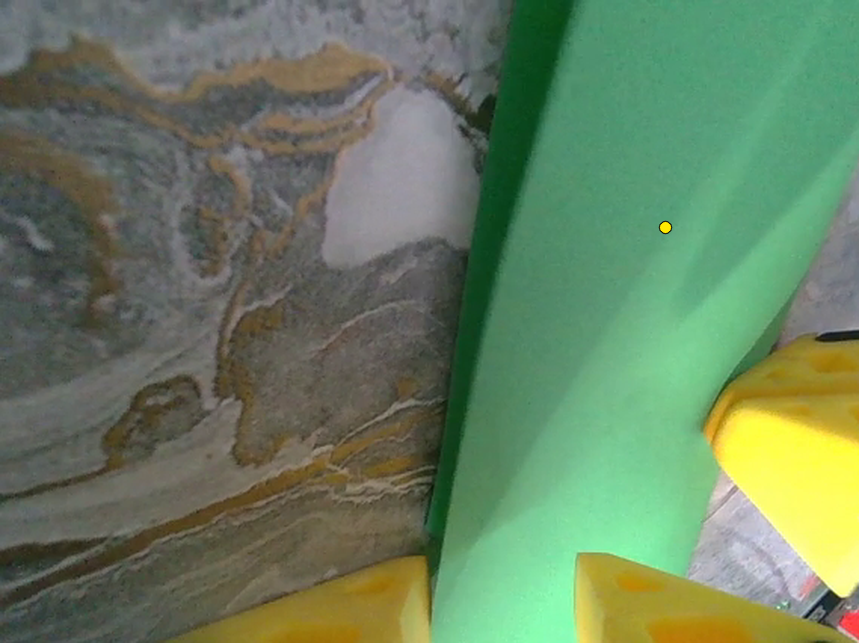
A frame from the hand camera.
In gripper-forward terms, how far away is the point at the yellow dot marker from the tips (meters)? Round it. around 0.02 m
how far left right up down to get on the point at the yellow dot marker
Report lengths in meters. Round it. 0.02 m right, then 0.05 m up
